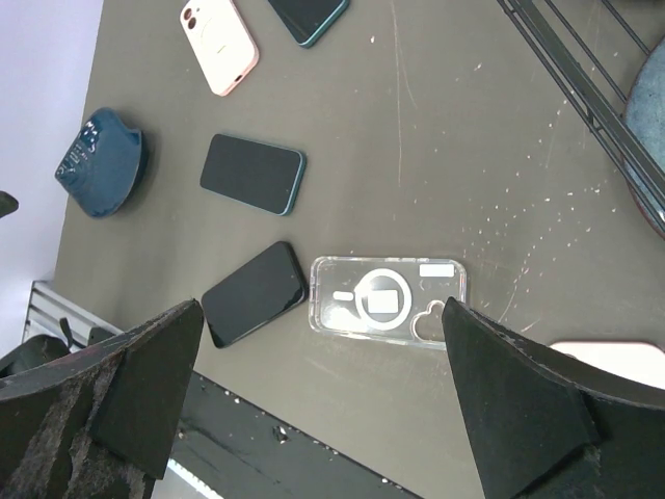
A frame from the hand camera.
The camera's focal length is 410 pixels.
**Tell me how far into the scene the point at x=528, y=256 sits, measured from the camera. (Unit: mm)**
Close to 319 millimeters.

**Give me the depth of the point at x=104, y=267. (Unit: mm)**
The camera is 610 millimeters from the point at x=104, y=267.

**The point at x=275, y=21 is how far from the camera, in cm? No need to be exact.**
Somewhere near 47 centimeters.

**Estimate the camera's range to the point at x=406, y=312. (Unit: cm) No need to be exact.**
I'd say 37 centimeters.

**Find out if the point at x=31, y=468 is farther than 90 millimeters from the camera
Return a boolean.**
False

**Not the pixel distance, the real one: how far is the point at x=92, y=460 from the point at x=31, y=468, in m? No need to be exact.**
approx 0.02 meters

